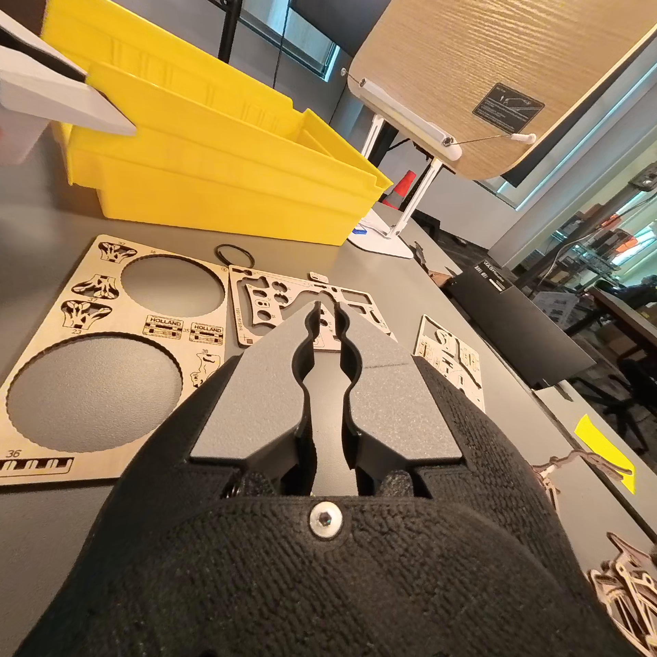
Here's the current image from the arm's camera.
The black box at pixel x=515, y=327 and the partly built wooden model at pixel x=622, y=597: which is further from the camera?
The black box is further.
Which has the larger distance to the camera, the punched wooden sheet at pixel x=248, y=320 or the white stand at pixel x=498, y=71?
The more distant is the white stand.
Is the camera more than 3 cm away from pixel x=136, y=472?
yep
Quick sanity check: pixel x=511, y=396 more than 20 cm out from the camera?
yep
